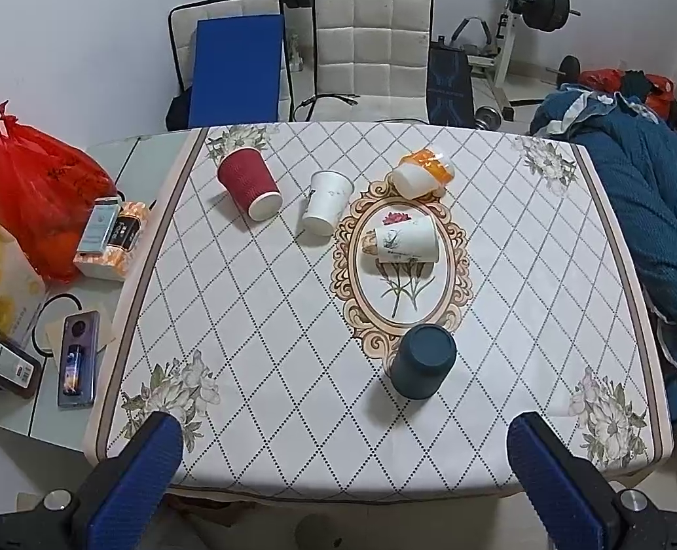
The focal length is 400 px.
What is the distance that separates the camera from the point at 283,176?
2.366 feet

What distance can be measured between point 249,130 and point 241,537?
108.3cm

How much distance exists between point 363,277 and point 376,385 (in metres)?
0.17

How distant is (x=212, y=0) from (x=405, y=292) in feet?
4.00

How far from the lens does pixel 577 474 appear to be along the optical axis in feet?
0.24

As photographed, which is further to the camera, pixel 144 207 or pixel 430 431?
pixel 144 207

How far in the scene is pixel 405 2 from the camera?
42.98 inches

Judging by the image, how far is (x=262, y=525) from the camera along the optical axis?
3.236 ft

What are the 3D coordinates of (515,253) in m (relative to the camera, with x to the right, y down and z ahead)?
(0.293, -0.038, 0.621)

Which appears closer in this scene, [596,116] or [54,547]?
[54,547]

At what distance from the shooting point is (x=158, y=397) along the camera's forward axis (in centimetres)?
50.6

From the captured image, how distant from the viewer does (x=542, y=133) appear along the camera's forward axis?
1670 millimetres

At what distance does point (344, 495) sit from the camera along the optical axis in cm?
44.5

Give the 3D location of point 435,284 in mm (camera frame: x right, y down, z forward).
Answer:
(145, 14, 592)

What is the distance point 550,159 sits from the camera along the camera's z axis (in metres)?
0.75

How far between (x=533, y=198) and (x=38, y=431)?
0.95 m

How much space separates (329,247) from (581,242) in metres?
0.45

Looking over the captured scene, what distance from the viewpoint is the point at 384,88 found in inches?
52.66

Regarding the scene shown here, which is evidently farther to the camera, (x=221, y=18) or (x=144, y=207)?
(x=221, y=18)

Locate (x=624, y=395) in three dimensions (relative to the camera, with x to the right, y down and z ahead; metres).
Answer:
(0.438, 0.178, 0.480)

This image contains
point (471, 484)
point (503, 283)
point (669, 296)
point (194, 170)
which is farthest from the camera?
point (669, 296)

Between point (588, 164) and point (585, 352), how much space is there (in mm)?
466

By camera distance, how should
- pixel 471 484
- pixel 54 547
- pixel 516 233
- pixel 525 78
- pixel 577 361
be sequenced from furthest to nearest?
pixel 525 78 → pixel 516 233 → pixel 577 361 → pixel 471 484 → pixel 54 547
